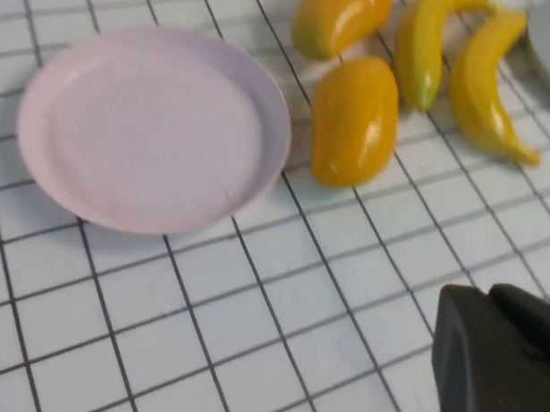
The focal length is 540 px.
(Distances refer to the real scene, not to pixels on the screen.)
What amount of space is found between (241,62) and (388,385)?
25.9 centimetres

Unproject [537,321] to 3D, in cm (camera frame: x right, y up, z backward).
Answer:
(4.4, -2.0, -9.2)

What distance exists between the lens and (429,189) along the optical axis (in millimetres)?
408

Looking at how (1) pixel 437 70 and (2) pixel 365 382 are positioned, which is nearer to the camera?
(2) pixel 365 382

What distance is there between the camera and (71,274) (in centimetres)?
33.5

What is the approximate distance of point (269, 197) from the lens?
0.383 m

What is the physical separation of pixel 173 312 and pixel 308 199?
124 millimetres

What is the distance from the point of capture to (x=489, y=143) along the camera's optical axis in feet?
1.401

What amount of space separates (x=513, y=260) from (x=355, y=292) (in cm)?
12.3

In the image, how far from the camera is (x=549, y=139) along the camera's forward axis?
451 millimetres

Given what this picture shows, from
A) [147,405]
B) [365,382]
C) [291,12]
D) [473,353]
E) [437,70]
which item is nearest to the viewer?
[473,353]

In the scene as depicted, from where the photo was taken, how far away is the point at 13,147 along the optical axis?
36.9cm

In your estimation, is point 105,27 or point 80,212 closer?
point 80,212

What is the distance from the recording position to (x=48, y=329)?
0.319 meters

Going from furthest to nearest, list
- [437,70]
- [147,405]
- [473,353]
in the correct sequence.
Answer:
[437,70] > [147,405] > [473,353]

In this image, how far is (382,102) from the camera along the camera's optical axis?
14.82 inches

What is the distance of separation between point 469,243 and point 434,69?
0.138 metres

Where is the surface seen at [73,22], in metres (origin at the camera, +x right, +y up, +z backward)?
(-0.158, 0.144, -0.429)

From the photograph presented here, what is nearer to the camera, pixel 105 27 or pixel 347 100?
pixel 347 100

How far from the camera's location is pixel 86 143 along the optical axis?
1.232 feet

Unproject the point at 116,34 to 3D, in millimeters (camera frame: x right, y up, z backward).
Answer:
(-118, 129, -408)

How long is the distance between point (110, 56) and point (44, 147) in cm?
9.3

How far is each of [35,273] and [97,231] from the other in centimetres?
4.4
